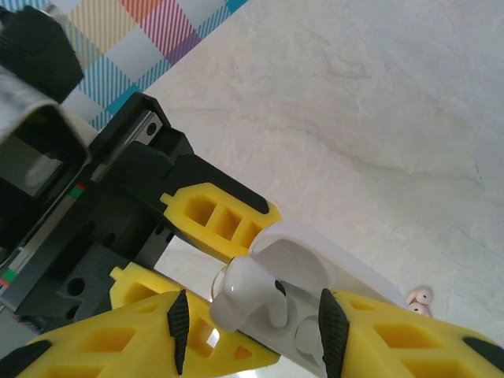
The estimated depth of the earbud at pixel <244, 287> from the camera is 93 millimeters.
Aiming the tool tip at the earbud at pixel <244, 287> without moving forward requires 3 millimeters to the left and 5 millimeters up.
